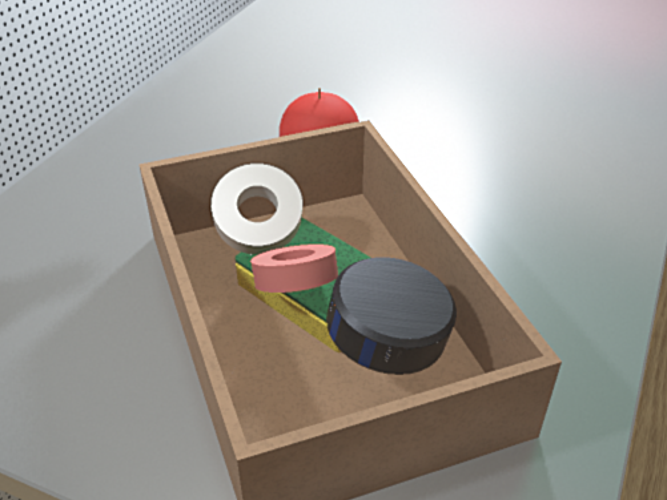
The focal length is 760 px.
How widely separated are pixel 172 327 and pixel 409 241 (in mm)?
201

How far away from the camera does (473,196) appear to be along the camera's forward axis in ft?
2.325

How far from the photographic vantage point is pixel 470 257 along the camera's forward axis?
525 millimetres

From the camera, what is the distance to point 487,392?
44.4 cm

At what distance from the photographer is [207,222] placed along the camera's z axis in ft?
2.174

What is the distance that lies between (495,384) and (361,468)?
0.307 feet

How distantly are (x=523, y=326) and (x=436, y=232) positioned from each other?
0.119 meters

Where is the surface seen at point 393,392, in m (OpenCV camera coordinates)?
(0.042, 0.099, 0.525)

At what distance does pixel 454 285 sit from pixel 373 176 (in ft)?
0.503

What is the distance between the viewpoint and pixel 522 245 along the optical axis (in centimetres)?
65.4

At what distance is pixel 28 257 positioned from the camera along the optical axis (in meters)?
0.640

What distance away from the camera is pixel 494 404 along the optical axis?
455mm

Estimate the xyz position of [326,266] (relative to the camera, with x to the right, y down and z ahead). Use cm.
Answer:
(-0.5, 1.2, 52.6)

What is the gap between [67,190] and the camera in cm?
71.4
